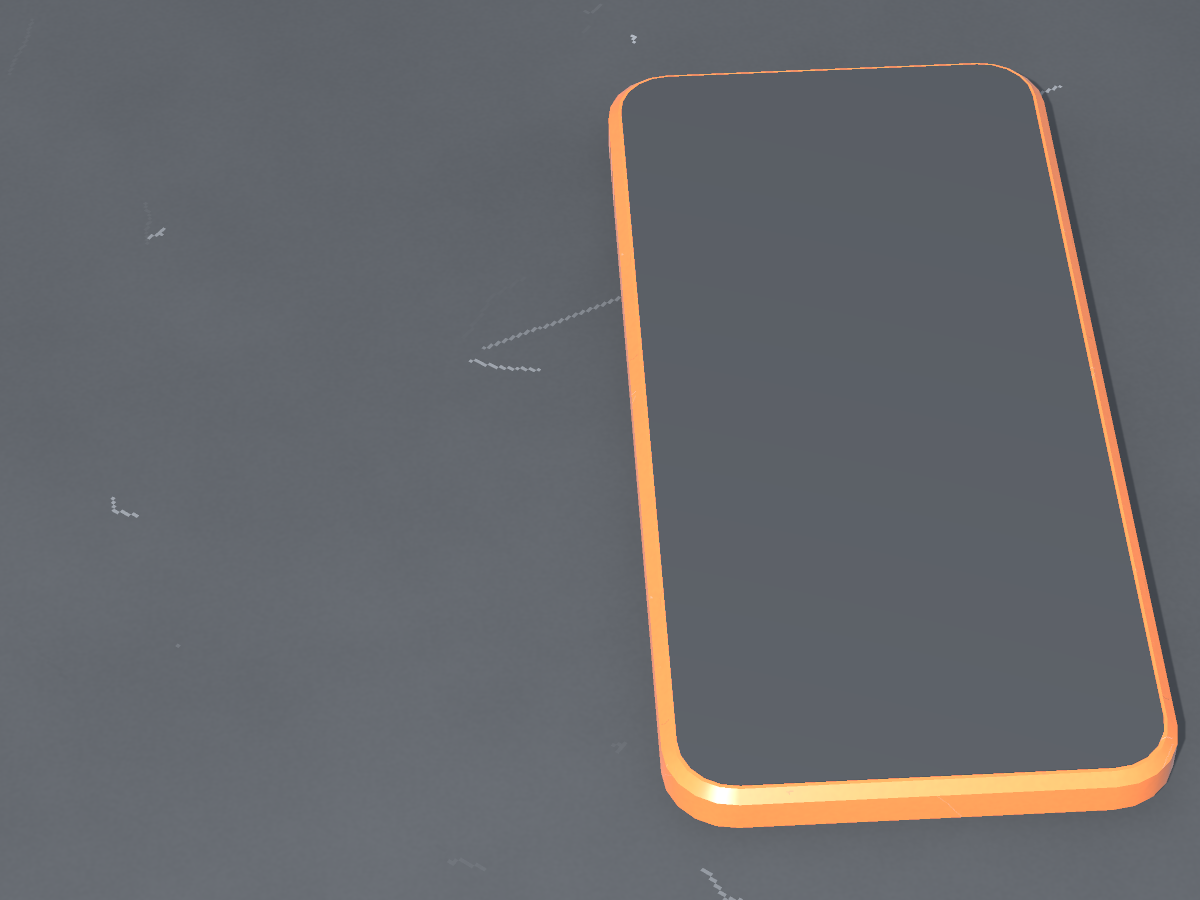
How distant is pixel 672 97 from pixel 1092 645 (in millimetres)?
122

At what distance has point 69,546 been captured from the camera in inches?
18.50

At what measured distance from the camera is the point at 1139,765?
43.4 centimetres

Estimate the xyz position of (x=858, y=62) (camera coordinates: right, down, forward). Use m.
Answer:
(0.042, -0.062, 0.537)

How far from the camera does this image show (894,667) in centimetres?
44.4

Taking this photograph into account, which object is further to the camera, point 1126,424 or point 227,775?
point 1126,424

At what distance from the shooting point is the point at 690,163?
1.672ft

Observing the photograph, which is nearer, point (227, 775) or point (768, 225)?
point (227, 775)

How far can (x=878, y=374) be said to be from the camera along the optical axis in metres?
0.480

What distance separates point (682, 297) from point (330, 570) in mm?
68

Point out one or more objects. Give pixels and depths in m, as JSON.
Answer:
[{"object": "phone", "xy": [875, 455], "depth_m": 0.470}]

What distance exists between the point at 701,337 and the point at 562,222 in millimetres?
39

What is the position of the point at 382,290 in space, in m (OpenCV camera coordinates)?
(-0.033, -0.024, 0.503)

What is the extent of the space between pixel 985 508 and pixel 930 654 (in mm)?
27

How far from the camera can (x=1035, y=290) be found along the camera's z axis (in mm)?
491

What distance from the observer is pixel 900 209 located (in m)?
0.503

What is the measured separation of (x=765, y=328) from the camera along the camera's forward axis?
0.486 metres

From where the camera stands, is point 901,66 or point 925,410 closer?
point 925,410
